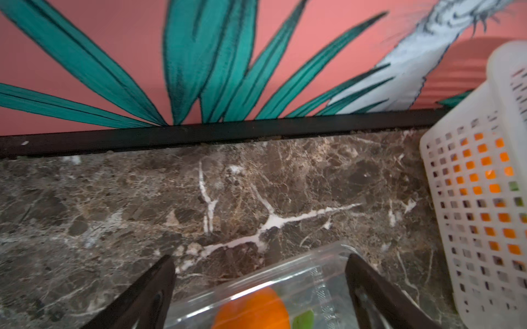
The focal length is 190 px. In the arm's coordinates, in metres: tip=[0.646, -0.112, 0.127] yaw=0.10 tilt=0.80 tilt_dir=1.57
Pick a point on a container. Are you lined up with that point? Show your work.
Container: pixel (306, 279)
Where the gripper would land if lowered straight down: (248, 245)
Offset right in the image ≈ 0.058 m
Offset up in the image ≈ -0.030 m
Image right, in the arm's axes = (cos(yaw), sin(yaw)) = (cos(0.10), sin(0.10)) = (0.995, 0.100)
Image up, in the arm's axes = (-sin(yaw), cos(yaw)) = (-0.100, 0.995)
Move = offset right × image right + offset up × image up = 0.058 × (0.995, 0.100) + (-0.030) × (-0.100, 0.995) = (0.061, -0.024) m
Goal = tip + move = (0.646, -0.112) + (0.061, -0.024) = (0.707, -0.136) m
Length of the move = √(0.061² + (-0.024)²) = 0.066 m
Lined up (within 0.02 m)? 0.066 ≥ 0.02, so no
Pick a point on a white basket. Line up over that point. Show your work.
White basket: pixel (473, 146)
Where the gripper would land if lowered straight down: (248, 245)
Offset right in the image ≈ 0.190 m
Offset up in the image ≈ 0.077 m
Image right, in the arm's axes = (cos(yaw), sin(yaw)) = (cos(0.10), sin(0.10)) = (0.995, 0.100)
Image up, in the arm's axes = (-sin(yaw), cos(yaw)) = (-0.100, 0.995)
Move = offset right × image right + offset up × image up = 0.190 × (0.995, 0.100) + 0.077 × (-0.100, 0.995) = (0.181, 0.096) m
Goal = tip + move = (0.646, -0.112) + (0.181, 0.096) = (0.827, -0.016) m
Length of the move = √(0.181² + 0.096²) = 0.205 m
Lined up to begin with (within 0.02 m)? 0.205 ≥ 0.02, so no
